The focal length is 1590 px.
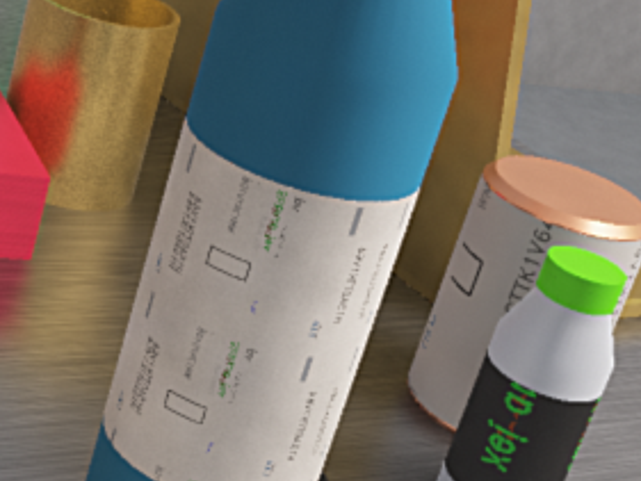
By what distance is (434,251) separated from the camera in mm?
792

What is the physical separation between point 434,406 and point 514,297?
64mm

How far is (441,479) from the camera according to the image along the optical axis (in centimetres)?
62.7

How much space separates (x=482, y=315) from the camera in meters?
0.665

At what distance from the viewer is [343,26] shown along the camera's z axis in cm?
45.2

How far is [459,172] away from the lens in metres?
0.757

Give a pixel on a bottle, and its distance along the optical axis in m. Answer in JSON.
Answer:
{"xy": [532, 402], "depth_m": 0.592}

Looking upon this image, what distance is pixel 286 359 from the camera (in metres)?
0.488

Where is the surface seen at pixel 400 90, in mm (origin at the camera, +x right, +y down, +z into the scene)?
(23, -43, 458)

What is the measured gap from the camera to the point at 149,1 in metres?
0.809

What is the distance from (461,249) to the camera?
0.676m

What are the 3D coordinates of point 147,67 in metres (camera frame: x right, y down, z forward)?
(-0.084, -0.084, 0.767)
